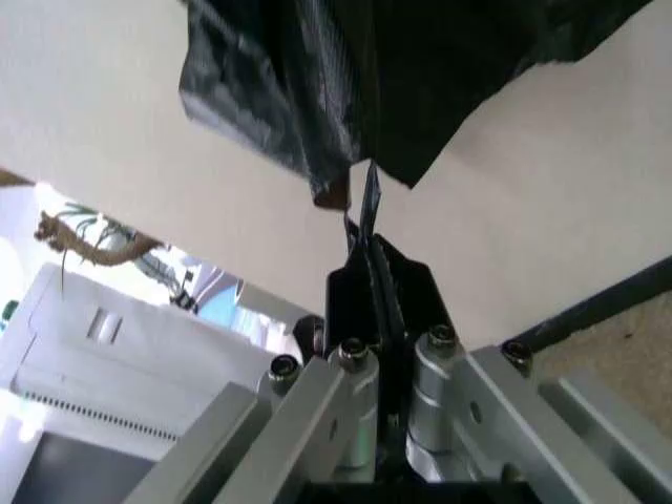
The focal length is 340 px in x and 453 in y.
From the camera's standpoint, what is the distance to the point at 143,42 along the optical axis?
351 millimetres

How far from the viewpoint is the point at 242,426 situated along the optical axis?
0.071m

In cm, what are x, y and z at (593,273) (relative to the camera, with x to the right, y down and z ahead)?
(37.3, 2.1, 48.1)

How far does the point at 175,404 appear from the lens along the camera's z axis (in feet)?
3.351

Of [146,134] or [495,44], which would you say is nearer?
[495,44]

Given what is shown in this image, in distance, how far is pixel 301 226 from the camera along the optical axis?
19.91 inches

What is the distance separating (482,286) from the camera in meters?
0.536

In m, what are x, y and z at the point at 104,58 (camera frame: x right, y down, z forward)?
(-0.250, -0.161, 0.370)

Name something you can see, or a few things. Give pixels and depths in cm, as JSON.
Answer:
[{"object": "garbage bag", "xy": [431, 79], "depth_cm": 29.0}]

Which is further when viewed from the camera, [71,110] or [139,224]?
[139,224]

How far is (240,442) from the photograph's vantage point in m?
0.070

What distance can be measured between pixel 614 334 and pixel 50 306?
131.9 cm

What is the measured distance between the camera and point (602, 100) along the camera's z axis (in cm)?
32.2

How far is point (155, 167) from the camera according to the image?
470 millimetres

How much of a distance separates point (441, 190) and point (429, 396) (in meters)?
0.359

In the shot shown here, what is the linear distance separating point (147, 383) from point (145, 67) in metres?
0.849

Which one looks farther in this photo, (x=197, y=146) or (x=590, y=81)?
(x=197, y=146)

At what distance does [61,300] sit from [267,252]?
31.68 inches
